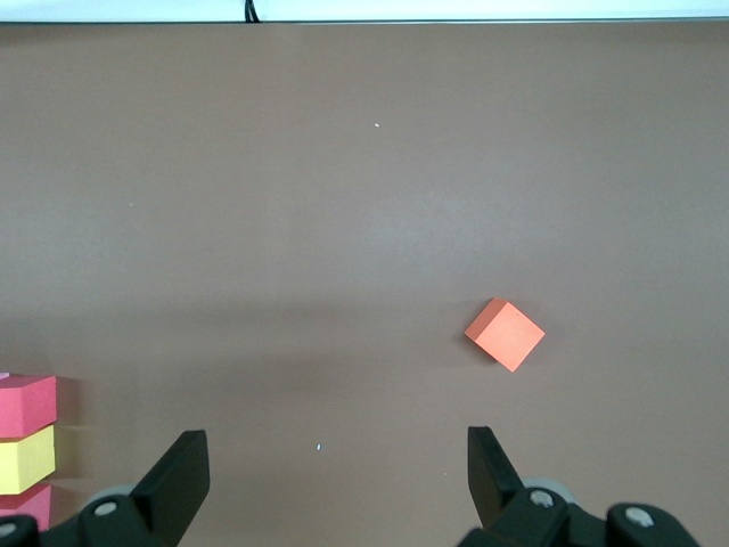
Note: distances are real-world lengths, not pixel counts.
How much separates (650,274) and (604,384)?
0.520ft

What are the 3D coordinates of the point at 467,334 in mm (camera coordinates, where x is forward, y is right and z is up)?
(565, 128, -76)

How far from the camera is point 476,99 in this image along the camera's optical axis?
22.43 inches

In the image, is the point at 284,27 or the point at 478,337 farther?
the point at 284,27

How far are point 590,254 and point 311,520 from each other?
1.681 ft

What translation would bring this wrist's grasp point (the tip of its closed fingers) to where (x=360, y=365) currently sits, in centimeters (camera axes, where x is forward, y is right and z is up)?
(41.8, 0.2, -5.9)

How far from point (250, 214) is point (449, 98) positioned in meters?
0.30

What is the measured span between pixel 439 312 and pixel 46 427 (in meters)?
0.54

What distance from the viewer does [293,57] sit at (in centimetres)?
56.9

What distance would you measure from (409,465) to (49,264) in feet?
1.80

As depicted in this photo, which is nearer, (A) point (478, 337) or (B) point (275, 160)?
(A) point (478, 337)

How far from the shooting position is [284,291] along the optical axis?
0.58 meters

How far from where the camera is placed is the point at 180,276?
579 mm

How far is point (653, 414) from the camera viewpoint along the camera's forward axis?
58.2 cm

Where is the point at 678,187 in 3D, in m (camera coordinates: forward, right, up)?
(0.572, 0.408, 0.115)

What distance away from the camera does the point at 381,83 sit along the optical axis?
0.57 m

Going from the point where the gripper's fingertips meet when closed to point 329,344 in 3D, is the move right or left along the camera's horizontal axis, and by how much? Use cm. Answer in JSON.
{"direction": "left", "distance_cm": 3.9}

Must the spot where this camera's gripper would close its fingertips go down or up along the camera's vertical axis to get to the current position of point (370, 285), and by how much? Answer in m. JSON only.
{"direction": "up", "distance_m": 0.046}

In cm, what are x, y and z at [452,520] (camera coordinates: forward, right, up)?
(58.8, 11.5, -32.9)

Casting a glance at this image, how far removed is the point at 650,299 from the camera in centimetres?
57.7

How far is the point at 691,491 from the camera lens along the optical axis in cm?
58.4

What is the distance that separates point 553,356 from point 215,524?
0.50 meters

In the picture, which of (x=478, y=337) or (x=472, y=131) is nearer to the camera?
(x=478, y=337)

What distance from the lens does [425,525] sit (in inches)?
23.15

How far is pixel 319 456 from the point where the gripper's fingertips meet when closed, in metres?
0.46
